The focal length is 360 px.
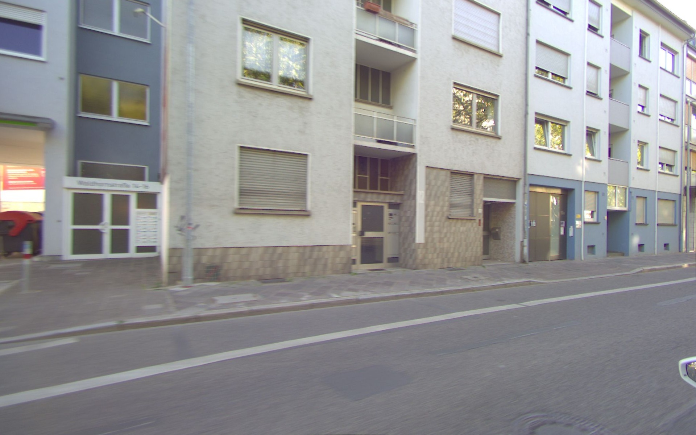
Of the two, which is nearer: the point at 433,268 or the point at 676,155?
the point at 433,268

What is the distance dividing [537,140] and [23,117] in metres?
19.3

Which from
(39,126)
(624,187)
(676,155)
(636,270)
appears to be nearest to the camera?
(39,126)

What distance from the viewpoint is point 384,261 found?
37.4 feet

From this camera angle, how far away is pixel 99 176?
36.5ft

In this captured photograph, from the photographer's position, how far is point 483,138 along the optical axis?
41.6 ft

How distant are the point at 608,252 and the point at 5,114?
23.9 meters

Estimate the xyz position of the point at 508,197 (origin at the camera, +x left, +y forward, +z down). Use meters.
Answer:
(-6.02, 13.64, -0.82)

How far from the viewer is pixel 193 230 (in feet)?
25.7

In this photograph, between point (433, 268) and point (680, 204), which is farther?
point (680, 204)

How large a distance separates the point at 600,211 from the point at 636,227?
3827mm

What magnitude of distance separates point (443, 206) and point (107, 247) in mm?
10831

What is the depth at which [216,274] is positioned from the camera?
8.08 m

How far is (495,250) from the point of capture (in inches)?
571

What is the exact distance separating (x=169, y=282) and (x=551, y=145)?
1562 cm

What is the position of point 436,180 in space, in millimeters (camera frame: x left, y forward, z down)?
(-2797, 11545, -1228)

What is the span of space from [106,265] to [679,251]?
27.1 metres

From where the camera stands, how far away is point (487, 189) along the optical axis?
1311 centimetres

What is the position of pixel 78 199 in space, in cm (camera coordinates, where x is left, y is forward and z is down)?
(835, 1094, -61)

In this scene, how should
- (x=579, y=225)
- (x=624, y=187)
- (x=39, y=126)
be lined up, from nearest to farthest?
(x=39, y=126)
(x=579, y=225)
(x=624, y=187)

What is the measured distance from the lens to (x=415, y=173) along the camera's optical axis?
1101 centimetres

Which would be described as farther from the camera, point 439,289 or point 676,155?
point 676,155

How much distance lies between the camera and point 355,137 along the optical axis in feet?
32.9
